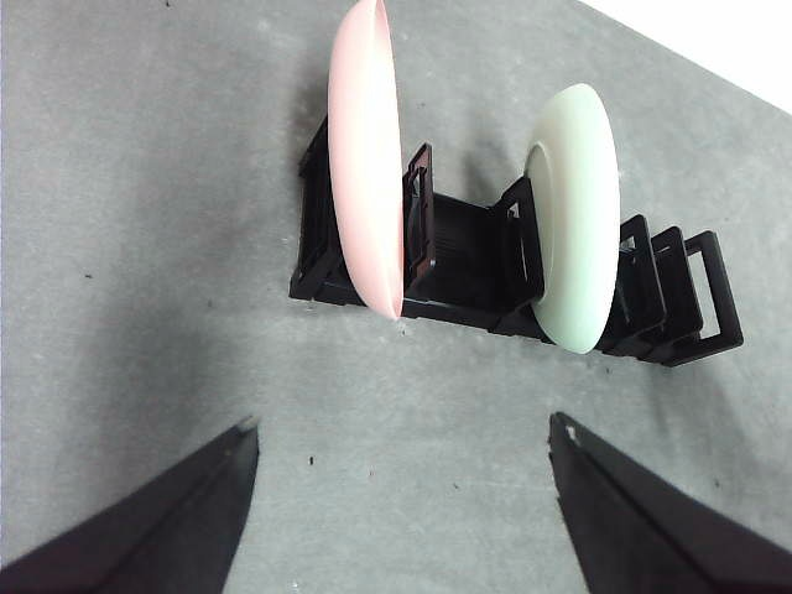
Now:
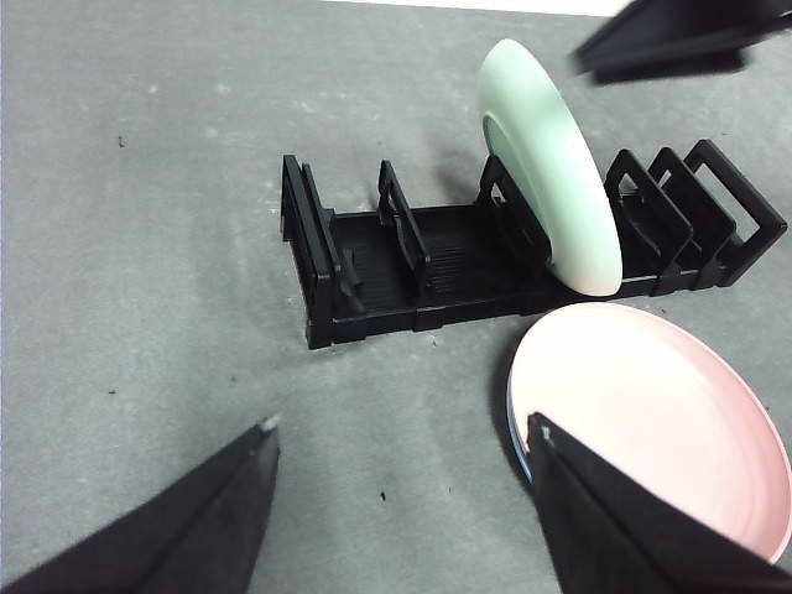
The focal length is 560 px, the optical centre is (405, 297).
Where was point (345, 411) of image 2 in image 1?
[303, 370]
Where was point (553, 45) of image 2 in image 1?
[618, 62]
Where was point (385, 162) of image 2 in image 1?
[427, 145]
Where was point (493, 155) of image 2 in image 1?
[526, 176]
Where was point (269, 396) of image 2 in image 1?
[238, 332]
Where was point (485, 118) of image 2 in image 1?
[536, 146]
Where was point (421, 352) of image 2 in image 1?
[389, 336]
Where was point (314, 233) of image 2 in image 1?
hidden
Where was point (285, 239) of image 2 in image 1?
[301, 174]
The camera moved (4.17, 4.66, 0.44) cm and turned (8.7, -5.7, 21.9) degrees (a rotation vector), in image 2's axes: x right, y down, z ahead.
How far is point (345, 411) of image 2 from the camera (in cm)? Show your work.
In image 1: (303, 370)
Lens distortion: small
Without the rotation = (303, 370) rotated by (-8.7, 5.7, -21.9) degrees = (408, 479)
Parallax in y = 479 - 411 = 68 px
Pixels from centre = 479 - 297 = 182 px
Depth = (focal length · move down - pixels from centre · move ahead) / parallax = (560 · 4.66 - 182 · 0.44) / 68 = (2609.6 - 80.08) / 68 = 2529.52 / 68 = 37.2 cm
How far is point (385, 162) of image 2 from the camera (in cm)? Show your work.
In image 1: (427, 145)
Lens distortion: small
Without the rotation = (427, 145) rotated by (-8.7, 5.7, -21.9) degrees = (439, 223)
Parallax in y = 223 - 162 = 61 px
Pixels from centre = 223 - 297 = -74 px
Depth = (focal length · move down - pixels from centre · move ahead) / parallax = (560 · 4.66 - (-74) · 0.44) / 61 = (2609.6 - (-32.56)) / 61 = 2642.16 / 61 = 43.3 cm
